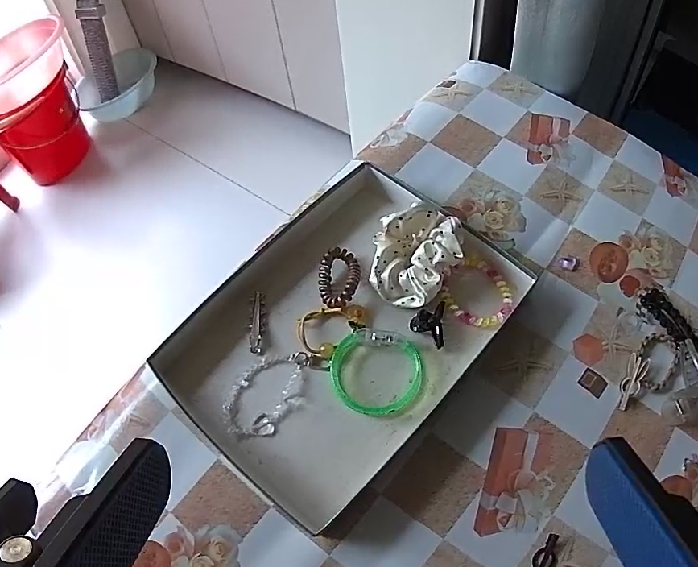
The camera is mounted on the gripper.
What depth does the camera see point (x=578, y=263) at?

I'd say 0.465 m.

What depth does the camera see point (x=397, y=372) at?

I'd say 0.422 m.

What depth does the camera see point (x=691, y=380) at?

I'd say 0.376 m.

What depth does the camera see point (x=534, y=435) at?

I'd say 0.386 m.

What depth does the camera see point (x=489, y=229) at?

I'd say 0.491 m.

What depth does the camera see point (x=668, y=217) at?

I'd say 0.482 m.

